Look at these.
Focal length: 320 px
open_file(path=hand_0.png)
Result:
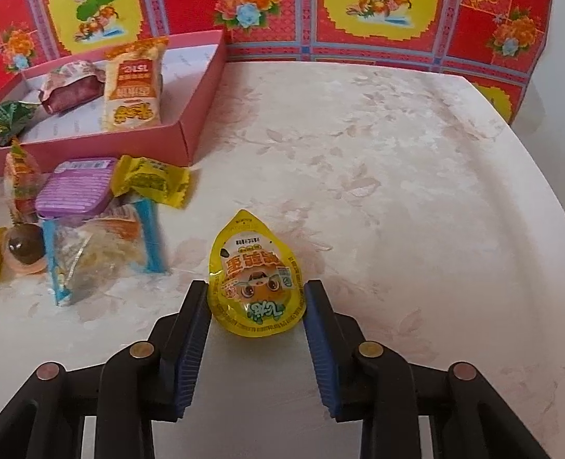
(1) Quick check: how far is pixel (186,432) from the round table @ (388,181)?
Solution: 16.2 cm
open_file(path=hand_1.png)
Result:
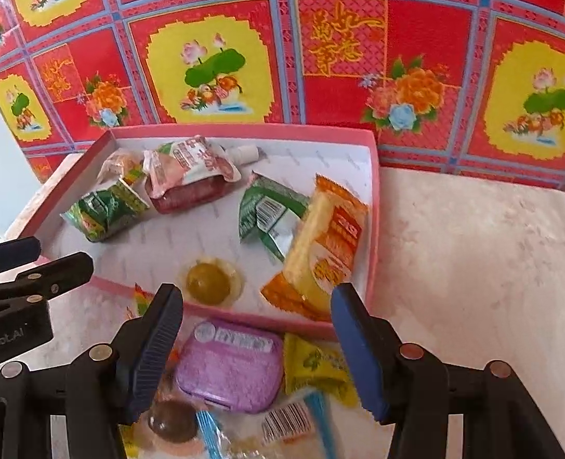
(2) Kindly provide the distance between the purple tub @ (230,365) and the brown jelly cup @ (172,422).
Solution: 4.5 cm
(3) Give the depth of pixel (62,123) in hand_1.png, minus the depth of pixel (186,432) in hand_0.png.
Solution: 20.8 cm
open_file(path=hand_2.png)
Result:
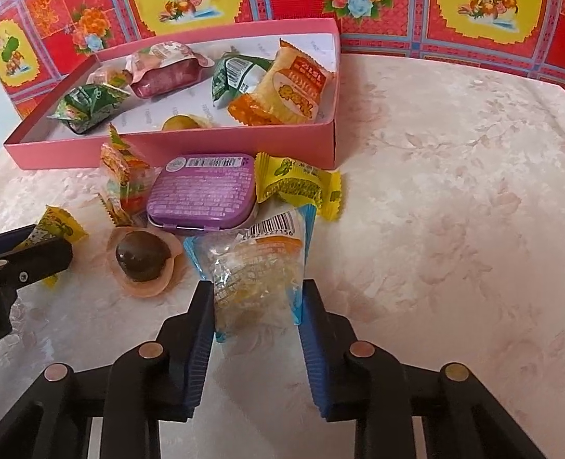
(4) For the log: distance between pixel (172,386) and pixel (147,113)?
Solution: 22.7 cm
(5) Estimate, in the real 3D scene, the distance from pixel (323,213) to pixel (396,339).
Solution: 6.8 cm
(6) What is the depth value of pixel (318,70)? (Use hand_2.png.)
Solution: 19.5 cm
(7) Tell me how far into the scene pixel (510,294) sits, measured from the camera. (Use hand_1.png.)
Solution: 17.5 cm
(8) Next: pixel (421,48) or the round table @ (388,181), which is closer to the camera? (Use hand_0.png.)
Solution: the round table @ (388,181)
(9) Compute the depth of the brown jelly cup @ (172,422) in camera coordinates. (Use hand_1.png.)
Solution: 13.7 cm
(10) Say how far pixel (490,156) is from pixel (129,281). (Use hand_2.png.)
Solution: 21.9 cm
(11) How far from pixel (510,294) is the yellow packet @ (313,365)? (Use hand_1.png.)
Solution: 14.4 cm
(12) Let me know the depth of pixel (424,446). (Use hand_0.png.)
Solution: 9.3 cm
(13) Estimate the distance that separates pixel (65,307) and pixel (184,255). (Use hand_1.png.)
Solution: 10.5 cm
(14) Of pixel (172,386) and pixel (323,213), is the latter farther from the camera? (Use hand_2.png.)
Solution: yes
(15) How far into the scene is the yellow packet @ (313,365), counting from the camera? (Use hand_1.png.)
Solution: 15.1 cm
